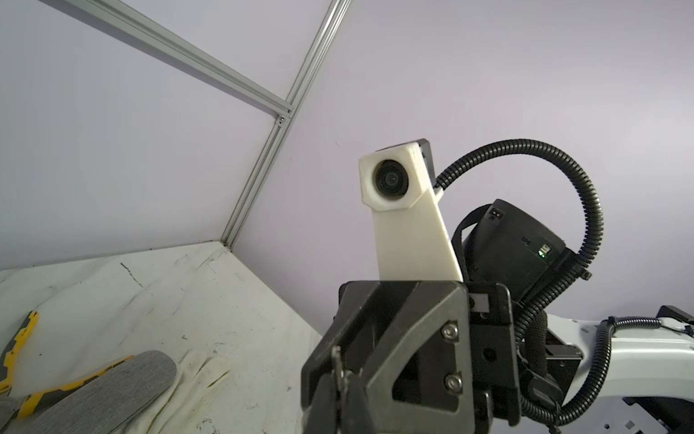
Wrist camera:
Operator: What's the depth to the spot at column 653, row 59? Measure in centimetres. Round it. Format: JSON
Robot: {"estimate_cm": 56}
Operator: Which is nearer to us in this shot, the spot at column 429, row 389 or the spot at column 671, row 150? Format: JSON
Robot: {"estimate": "spot at column 429, row 389"}
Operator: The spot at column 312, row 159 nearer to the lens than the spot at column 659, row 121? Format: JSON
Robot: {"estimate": false}
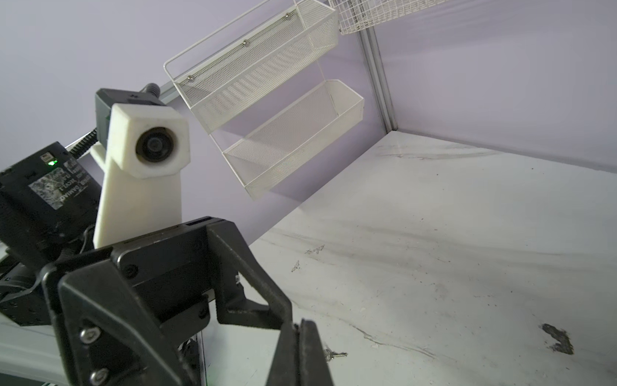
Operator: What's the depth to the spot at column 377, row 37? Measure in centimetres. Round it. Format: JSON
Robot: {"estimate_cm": 67}
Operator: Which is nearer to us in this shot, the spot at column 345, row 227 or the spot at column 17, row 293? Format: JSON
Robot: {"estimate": "spot at column 17, row 293"}
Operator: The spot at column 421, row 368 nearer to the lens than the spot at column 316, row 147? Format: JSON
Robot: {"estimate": true}
